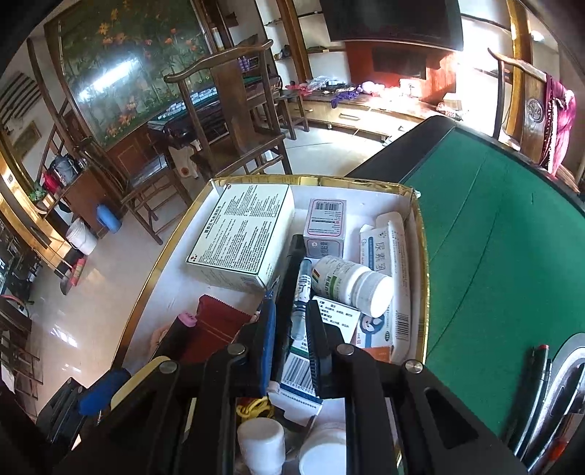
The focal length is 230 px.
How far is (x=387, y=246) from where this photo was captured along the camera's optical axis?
0.589 ft

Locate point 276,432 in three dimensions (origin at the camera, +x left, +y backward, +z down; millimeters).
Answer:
(7, -93, 100)

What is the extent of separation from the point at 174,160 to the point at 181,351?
225.5 cm

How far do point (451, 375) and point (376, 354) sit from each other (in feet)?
0.255

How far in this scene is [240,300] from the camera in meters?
0.196

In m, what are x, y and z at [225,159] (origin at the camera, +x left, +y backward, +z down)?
(0.312, -1.009, -0.435)

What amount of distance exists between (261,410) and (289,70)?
2.960 m

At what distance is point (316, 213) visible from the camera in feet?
0.651

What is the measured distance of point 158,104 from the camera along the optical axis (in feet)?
6.200

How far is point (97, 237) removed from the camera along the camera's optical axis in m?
1.903

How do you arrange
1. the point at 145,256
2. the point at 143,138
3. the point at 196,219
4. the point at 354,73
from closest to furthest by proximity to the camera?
1. the point at 196,219
2. the point at 145,256
3. the point at 354,73
4. the point at 143,138

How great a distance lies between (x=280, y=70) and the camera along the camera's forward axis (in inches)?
83.78

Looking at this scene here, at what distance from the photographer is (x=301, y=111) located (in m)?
1.950

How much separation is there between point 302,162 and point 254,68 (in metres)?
1.863

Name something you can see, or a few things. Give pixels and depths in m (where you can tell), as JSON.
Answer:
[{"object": "small barcode box", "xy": [325, 227], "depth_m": 0.188}, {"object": "large white carton", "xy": [241, 238], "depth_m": 0.184}, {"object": "long ointment carton", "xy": [397, 278]}, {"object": "black marker", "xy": [289, 289], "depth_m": 0.159}, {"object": "gold-rimmed box", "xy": [176, 234], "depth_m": 0.214}, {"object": "white pill bottle", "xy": [351, 283], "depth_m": 0.146}]

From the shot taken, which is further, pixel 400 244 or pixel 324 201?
pixel 324 201

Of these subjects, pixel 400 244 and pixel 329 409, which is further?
pixel 400 244

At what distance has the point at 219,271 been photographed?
17.5cm
